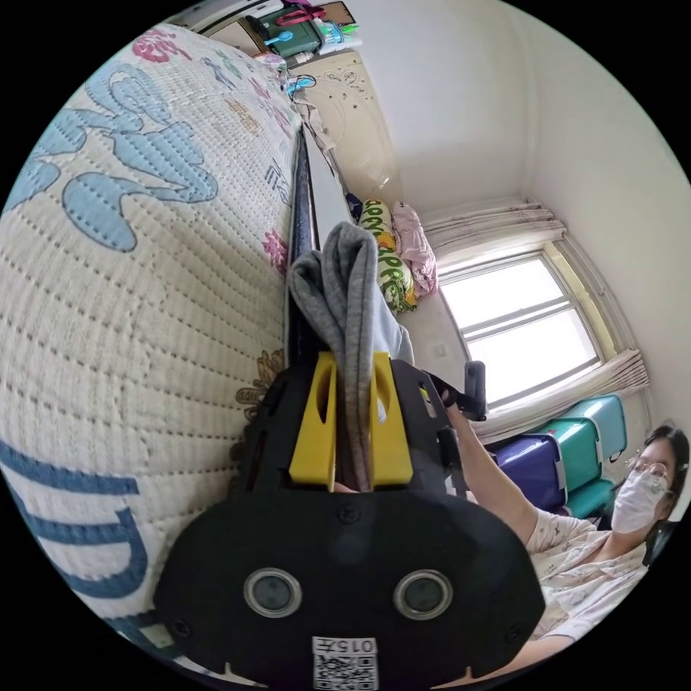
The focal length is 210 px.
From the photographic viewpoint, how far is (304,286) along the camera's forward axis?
125mm

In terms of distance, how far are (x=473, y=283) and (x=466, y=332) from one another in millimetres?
610

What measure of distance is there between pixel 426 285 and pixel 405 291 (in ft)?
0.785

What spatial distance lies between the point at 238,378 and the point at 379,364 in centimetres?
7.2

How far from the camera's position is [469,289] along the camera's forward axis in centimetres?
194.0

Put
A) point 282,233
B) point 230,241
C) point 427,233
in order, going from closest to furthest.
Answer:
point 230,241 → point 282,233 → point 427,233

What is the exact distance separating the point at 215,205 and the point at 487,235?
8.088ft

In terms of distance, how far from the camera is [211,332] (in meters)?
0.087

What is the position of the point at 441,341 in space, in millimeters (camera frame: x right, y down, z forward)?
(795, -33, 1646)

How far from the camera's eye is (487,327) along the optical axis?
173.8cm

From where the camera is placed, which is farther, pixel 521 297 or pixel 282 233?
pixel 521 297

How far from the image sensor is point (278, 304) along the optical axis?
0.493 ft

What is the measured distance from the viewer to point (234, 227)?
117 millimetres

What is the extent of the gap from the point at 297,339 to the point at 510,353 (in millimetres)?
2133

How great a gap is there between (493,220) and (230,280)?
2.670 meters

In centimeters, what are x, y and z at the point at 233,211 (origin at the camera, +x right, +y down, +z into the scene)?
(-7.8, -9.2, 11.7)

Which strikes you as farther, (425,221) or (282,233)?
(425,221)

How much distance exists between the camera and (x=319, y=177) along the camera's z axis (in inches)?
17.33

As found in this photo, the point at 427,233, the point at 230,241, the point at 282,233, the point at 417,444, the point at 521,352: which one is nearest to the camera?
the point at 417,444

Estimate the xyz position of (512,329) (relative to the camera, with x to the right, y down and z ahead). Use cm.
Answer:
(160.4, -16.0, 164.7)

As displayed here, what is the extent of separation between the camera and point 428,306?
1.772m

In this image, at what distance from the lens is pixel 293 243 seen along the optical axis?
0.192 m

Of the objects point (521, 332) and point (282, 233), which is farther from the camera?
point (521, 332)
